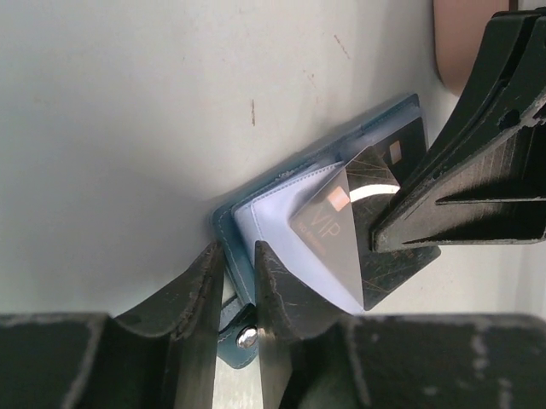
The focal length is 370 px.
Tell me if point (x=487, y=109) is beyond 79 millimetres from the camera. yep
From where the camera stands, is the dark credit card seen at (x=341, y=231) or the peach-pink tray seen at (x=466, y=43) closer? dark credit card
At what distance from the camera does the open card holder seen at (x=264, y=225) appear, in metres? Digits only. 0.155
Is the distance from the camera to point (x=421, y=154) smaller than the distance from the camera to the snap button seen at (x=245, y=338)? nope
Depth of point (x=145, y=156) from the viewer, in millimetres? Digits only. 126
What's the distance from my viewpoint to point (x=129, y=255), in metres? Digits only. 0.126
